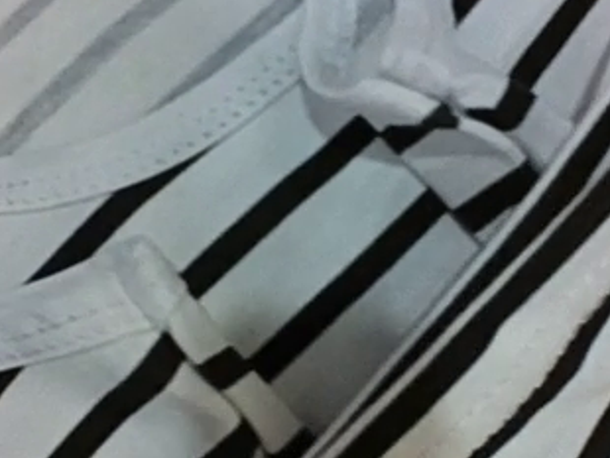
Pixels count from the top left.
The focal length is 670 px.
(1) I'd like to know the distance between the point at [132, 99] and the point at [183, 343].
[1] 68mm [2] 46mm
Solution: [2]
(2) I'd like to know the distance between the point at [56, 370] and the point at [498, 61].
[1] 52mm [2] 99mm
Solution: [2]
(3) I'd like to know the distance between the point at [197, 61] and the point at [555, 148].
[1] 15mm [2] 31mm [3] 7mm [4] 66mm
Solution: [4]
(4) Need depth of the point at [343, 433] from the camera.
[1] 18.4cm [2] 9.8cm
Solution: [2]
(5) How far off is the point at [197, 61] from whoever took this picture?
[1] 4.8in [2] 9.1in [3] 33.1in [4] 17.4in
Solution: [1]
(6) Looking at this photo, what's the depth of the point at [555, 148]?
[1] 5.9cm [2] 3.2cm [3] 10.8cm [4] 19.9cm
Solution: [3]
